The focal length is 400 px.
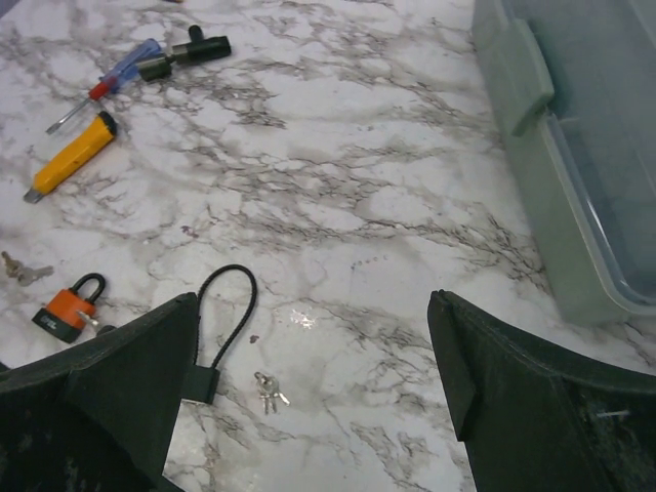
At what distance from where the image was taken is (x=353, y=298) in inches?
15.68

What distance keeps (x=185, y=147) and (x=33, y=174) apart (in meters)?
0.199

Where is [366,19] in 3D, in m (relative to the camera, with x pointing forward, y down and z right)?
(0.558, -0.320, 0.049)

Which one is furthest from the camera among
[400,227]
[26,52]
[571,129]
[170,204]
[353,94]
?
[26,52]

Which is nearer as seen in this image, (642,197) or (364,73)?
(642,197)

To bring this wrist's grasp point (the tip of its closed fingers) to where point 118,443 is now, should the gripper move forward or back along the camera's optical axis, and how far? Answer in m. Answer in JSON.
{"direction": "back", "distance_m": 0.057}

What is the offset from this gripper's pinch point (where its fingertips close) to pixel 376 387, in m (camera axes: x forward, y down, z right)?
(0.214, 0.106, 0.047)

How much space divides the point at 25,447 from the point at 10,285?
488mm

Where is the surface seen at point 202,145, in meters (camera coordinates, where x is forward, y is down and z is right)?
(0.495, -0.128, -0.159)

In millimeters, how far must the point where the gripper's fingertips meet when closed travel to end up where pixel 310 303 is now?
254

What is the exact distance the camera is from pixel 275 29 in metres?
0.568

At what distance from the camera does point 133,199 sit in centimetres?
47.2

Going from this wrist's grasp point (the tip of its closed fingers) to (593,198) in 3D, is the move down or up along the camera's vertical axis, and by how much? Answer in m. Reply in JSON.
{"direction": "up", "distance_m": 0.056}

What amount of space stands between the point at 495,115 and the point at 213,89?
358 mm

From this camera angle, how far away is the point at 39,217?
0.476 meters

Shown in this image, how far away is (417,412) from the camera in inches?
13.83

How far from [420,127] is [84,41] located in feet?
1.714

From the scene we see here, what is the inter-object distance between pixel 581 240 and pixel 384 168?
22.1 cm

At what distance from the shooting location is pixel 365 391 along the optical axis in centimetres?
36.3

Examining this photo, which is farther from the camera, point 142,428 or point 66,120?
point 66,120

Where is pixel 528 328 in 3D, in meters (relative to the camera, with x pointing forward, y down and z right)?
(0.371, 0.074, 0.183)

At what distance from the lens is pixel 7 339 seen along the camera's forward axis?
41.7 centimetres

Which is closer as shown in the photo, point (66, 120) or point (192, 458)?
point (192, 458)

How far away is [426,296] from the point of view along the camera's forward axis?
15.44 inches

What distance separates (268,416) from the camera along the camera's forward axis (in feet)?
1.188

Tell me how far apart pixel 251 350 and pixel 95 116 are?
392 millimetres

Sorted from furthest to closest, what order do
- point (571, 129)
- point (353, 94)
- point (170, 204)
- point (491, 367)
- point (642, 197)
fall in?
point (353, 94), point (170, 204), point (571, 129), point (642, 197), point (491, 367)
